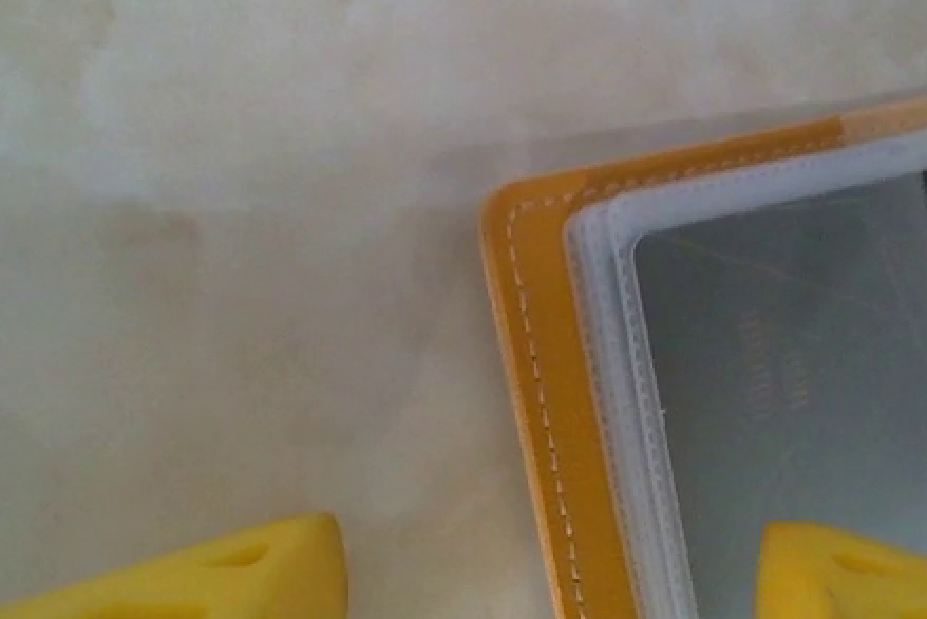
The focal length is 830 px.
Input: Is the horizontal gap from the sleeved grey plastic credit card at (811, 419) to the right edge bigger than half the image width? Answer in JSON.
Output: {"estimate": "no"}
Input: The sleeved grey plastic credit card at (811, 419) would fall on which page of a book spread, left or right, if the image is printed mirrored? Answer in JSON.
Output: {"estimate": "left"}
